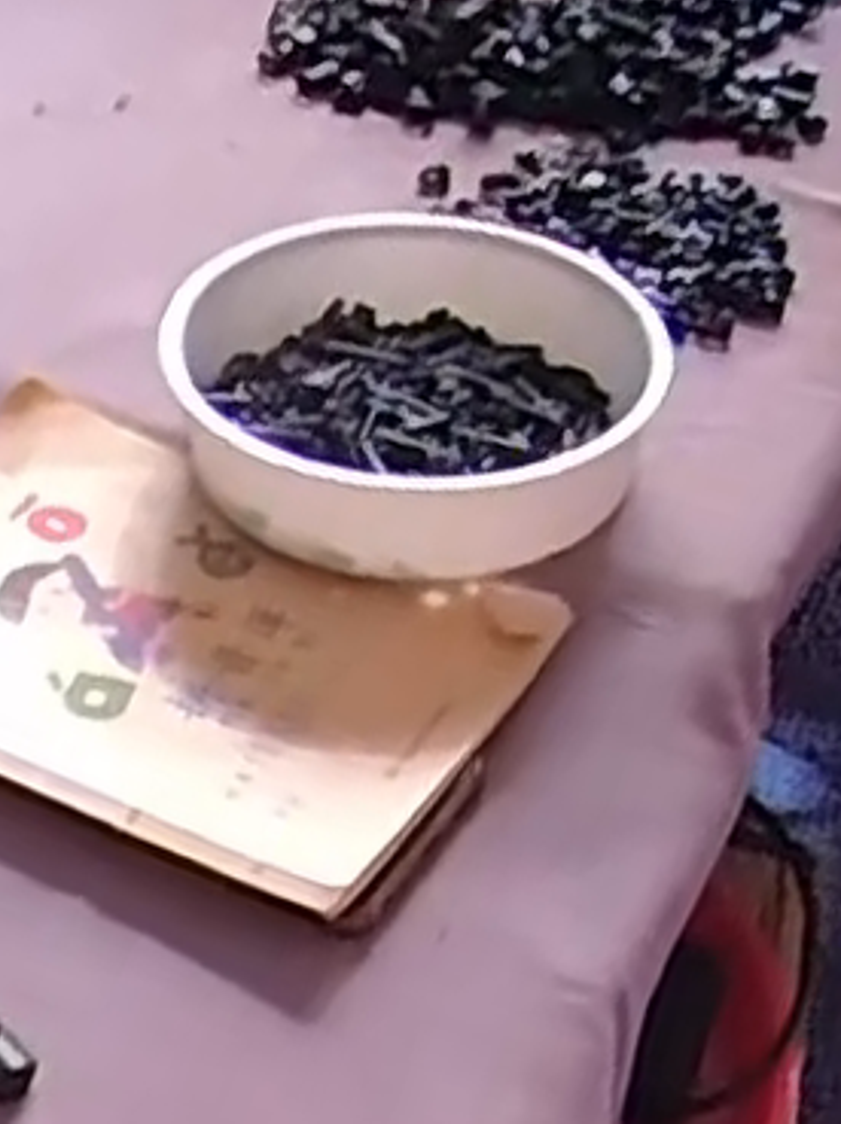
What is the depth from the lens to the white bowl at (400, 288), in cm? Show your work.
Edge pixels: (158, 368), (676, 368)
Real span across the view: about 17.6 cm
Span in pixels = 676 - 158 = 518 px
Focal length: about 1850 px
Distance from the camera = focal length * real span / span in pixels = 1850 * 17.6 / 518 = 62.9 cm
